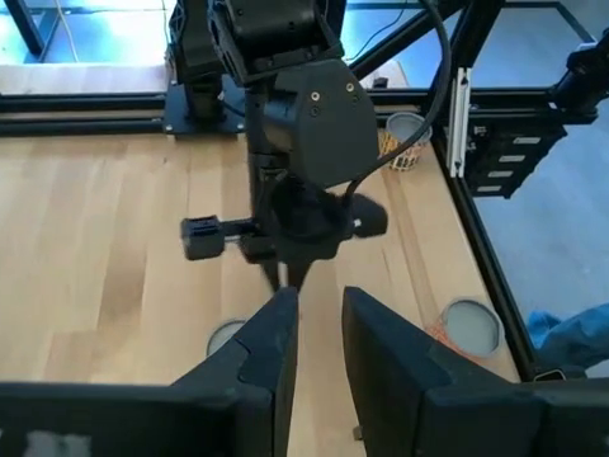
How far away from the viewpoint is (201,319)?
46.8 cm

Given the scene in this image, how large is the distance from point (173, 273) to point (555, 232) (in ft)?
5.33

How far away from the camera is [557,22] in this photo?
2623 mm

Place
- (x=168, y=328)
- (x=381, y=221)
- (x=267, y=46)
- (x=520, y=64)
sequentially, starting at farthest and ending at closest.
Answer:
(x=520, y=64)
(x=168, y=328)
(x=381, y=221)
(x=267, y=46)

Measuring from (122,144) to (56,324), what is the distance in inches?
11.32

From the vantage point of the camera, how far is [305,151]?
252mm

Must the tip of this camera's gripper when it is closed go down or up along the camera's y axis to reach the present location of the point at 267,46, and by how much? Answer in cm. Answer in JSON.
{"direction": "up", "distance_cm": 15.1}

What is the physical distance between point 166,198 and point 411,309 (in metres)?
0.35

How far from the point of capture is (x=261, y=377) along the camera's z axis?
0.06 m

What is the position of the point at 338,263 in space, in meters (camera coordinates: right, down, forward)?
(0.042, 0.045, 0.528)

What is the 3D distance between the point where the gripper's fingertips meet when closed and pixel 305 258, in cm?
21.4

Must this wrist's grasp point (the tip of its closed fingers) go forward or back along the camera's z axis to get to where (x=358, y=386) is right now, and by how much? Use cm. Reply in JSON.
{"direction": "back", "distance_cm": 2.1}

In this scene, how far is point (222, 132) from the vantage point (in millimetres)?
620

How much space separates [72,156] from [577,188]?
76.37 inches

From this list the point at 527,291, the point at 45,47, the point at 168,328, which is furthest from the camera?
the point at 45,47

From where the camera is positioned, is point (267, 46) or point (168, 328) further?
point (168, 328)

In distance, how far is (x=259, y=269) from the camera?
1.682ft

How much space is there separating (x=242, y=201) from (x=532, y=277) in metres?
1.33

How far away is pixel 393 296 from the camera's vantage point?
509 mm

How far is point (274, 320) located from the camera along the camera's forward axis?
8.2 centimetres

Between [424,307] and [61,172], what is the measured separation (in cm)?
52.9

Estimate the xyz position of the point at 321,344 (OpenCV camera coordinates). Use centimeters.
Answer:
(1.9, 13.2, 46.6)

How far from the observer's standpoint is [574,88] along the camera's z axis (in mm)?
687

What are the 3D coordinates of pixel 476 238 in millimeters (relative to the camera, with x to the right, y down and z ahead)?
(230, 13, 567)

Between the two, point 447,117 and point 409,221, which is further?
point 447,117

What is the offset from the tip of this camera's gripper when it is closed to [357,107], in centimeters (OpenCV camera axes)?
(2.9, -9.6, 15.1)

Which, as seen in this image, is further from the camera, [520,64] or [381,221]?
[520,64]
